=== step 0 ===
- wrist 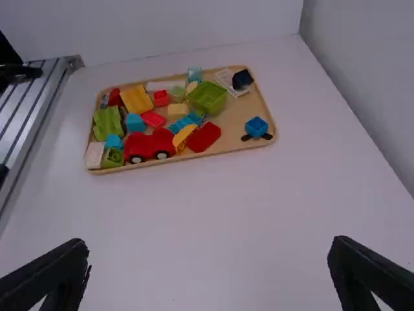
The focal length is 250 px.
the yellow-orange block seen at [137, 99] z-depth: 0.57 m
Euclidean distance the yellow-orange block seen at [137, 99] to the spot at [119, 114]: 0.06 m
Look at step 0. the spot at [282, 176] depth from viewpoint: 0.44 m
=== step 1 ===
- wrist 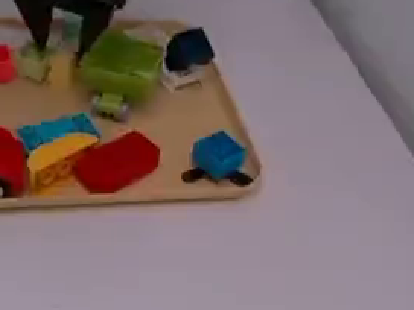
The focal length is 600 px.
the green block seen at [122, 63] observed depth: 0.54 m
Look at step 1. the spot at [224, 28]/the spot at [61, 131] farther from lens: The spot at [224, 28]
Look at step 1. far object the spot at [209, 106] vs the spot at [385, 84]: The spot at [385, 84]
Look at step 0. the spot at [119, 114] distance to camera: 0.54 m
